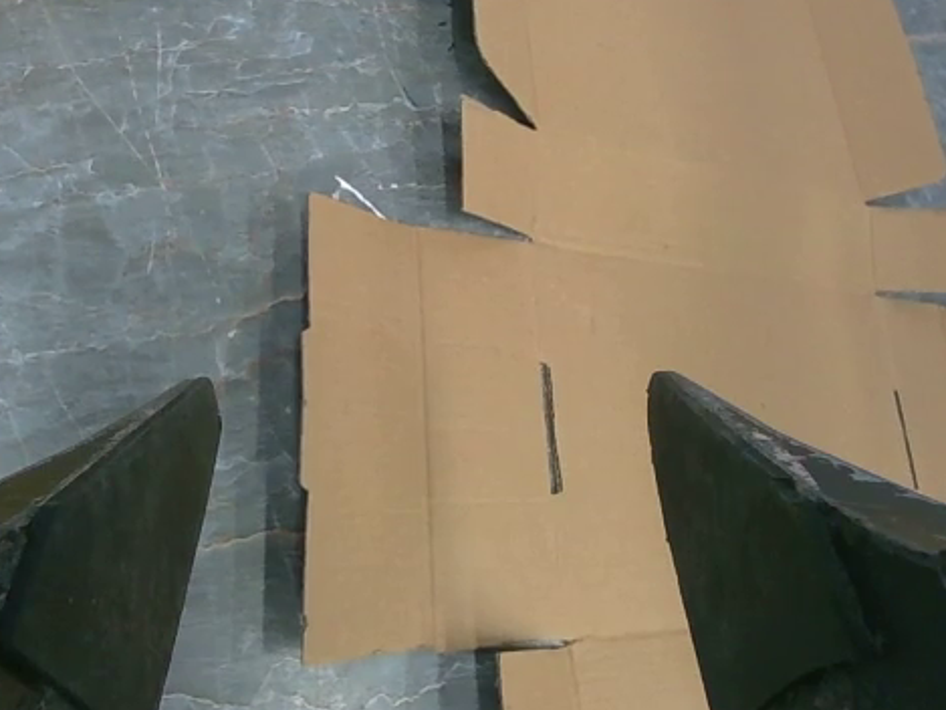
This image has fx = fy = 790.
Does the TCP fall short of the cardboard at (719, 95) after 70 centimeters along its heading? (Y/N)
N

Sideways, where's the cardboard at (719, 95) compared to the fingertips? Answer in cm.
right: 17.9 centimeters

